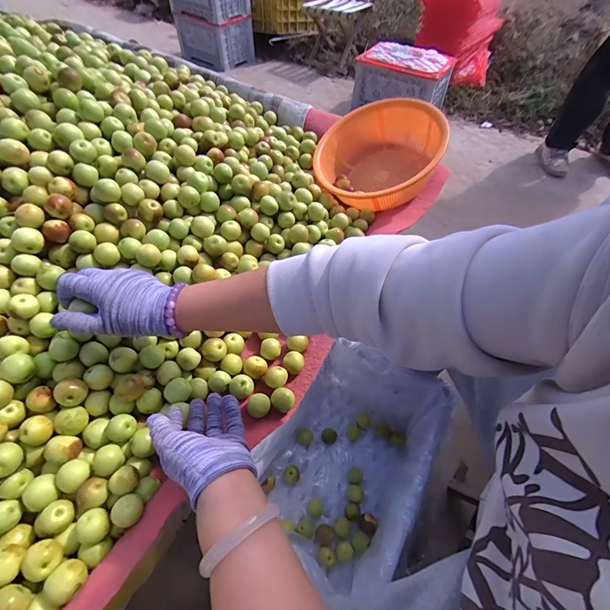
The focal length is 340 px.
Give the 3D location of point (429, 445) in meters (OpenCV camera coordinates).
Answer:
(0.215, 0.243, 0.589)

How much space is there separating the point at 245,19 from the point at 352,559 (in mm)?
2161

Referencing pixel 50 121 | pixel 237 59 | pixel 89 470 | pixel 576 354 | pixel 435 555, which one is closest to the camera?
pixel 576 354

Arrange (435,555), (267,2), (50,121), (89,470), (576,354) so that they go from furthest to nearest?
(267,2) > (435,555) > (50,121) > (89,470) > (576,354)

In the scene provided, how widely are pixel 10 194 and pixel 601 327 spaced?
2.140ft

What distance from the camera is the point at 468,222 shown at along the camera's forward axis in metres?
1.411

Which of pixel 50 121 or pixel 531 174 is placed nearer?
pixel 50 121

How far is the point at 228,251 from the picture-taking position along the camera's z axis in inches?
22.01

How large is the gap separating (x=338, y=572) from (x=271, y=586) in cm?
48.2

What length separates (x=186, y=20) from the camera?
1.725m

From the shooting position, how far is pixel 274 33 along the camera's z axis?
1722 millimetres

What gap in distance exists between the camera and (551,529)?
195 mm

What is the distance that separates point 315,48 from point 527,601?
2119 millimetres

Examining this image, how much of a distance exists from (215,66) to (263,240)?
1.777m

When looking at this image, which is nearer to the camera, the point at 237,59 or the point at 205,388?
the point at 205,388

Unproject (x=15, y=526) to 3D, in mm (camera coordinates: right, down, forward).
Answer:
(-315, 241, 370)

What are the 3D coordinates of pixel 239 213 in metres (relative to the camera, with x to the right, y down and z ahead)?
(-0.112, -0.155, 0.575)

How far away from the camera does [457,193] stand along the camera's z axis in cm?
145.4

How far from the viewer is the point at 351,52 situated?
1685mm

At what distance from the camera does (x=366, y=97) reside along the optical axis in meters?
1.504

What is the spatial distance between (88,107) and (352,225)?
0.471 meters

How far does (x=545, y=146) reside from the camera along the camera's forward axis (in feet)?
5.567

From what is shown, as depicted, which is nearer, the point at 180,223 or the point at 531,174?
the point at 180,223
